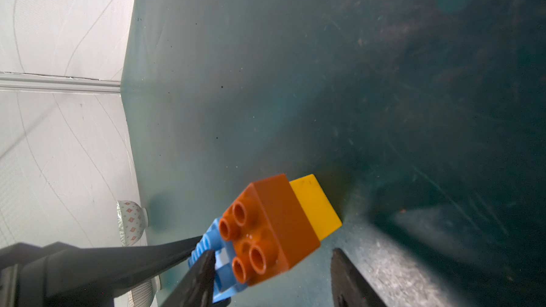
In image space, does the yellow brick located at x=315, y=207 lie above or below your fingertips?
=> above
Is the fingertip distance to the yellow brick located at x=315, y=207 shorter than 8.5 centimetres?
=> yes
